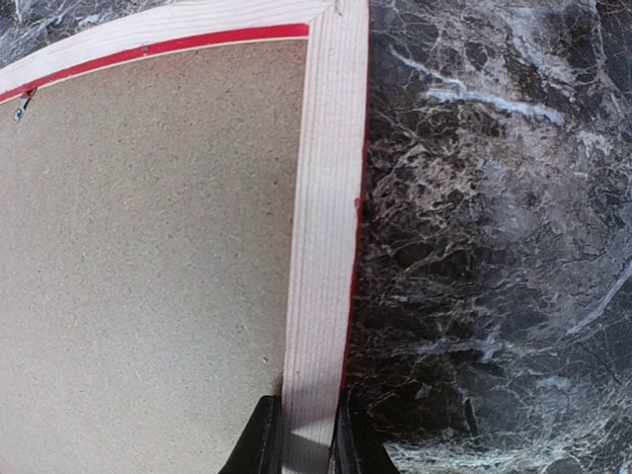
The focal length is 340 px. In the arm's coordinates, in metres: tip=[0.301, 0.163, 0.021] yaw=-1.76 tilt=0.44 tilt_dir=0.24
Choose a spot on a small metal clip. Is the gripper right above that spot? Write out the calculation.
Small metal clip: pixel (27, 96)
Where the gripper would land: (313, 397)
Gap right in the picture: about -0.142 m
Gap up in the picture: about 0.121 m
Picture right, in the arm's axes = (cos(yaw), sin(yaw)) = (cos(-1.76), sin(-1.76)) = (-0.188, -0.982)
Picture up, in the arm's axes = (-sin(yaw), cos(yaw)) = (0.982, -0.188)
Move = gap right * picture right + gap up * picture up = -0.142 * (-0.188, -0.982) + 0.121 * (0.982, -0.188) = (0.146, 0.117) m
New position = tip + move = (0.301, 0.163) + (0.146, 0.117) = (0.447, 0.280) m
Length of the move = sqrt(0.146^2 + 0.117^2) = 0.187 m
Lined up (within 0.02 m)? 0.187 >= 0.02, so no
